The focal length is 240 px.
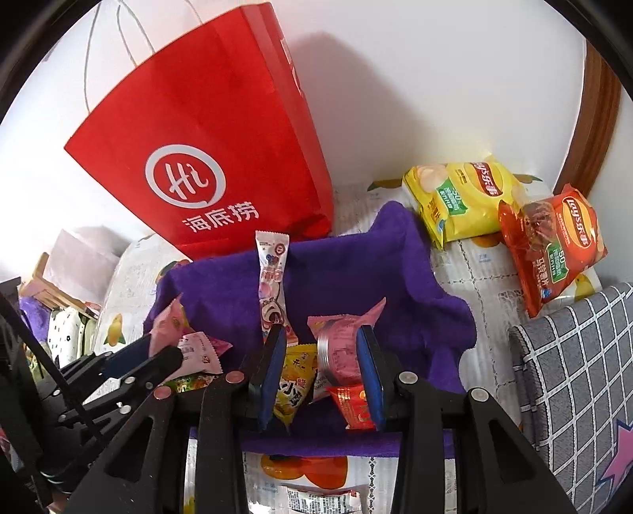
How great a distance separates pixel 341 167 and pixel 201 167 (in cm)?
20.8

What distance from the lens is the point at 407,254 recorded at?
23.0 centimetres

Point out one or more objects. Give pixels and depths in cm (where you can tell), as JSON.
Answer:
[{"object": "red snack pack", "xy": [354, 407], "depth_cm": 15.4}, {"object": "fuzzy purple cloth", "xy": [356, 269], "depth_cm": 25.7}, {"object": "orange chip bag", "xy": [554, 244]}, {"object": "yellow chip bag", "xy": [462, 198], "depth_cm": 23.0}, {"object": "matt red paper bag", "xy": [205, 130], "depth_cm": 14.7}]

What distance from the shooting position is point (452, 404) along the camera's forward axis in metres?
0.064

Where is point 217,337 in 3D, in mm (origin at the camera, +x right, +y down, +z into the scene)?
(-121, 79, 258)

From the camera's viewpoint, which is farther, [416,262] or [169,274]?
[169,274]

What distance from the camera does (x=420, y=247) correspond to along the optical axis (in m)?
0.225

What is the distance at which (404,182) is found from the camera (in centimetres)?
28.9

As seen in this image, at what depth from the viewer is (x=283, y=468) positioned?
0.547ft

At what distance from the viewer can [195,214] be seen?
0.234 m

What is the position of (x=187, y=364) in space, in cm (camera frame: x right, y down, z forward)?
(-12.6, 9.0, 19.1)

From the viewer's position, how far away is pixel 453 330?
0.170 metres

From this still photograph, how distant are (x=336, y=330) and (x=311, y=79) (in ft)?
0.889

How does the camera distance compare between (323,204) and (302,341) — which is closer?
(302,341)

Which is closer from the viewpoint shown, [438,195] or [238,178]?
[238,178]

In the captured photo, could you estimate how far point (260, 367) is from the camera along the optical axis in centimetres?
8.7

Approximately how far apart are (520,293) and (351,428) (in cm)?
22.1
